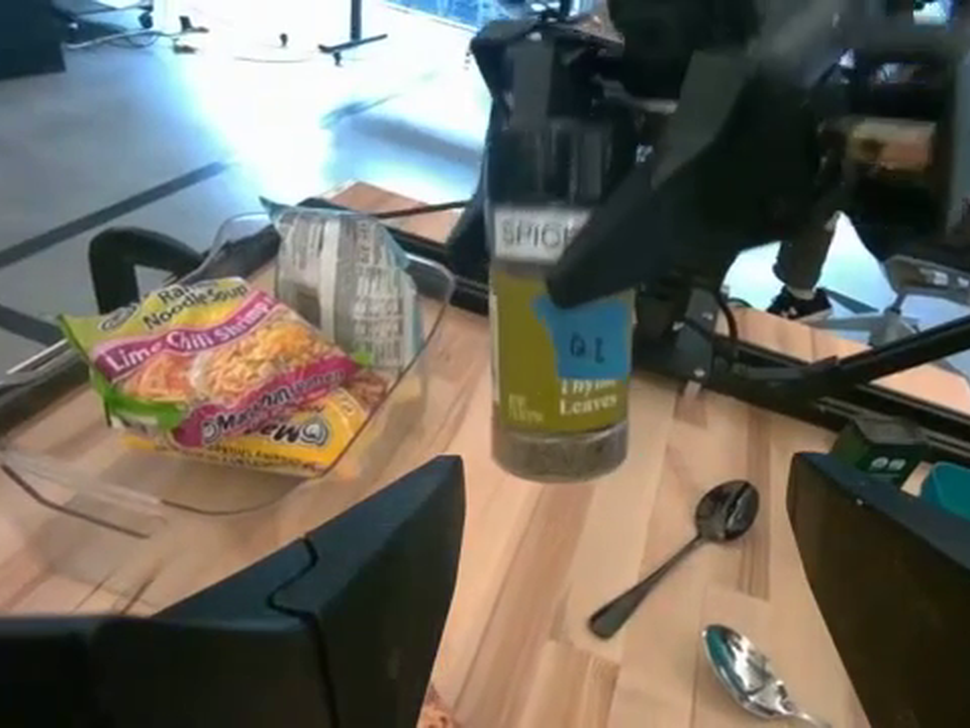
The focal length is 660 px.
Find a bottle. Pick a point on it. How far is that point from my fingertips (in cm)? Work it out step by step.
Where the fingertips would meet: pixel (638, 485), depth ≈ 11.0 cm
Bottle: pixel (562, 346), depth ≈ 18.3 cm
Ahead = object depth - fingertip depth = 18.3 - 11.0 = 7.3 cm
Right of the fingertips ≈ -1.4 cm
Down from the fingertips ≈ -2.6 cm
Distance = √(ahead² + right² + down²) = √(7.3² + (-1.4)² + (-2.6)²) = 7.9 cm
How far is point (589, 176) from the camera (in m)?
0.174
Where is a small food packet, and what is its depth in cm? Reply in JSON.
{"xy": [346, 284], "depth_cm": 44.2}
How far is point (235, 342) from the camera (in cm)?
38.1
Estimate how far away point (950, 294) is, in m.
2.045
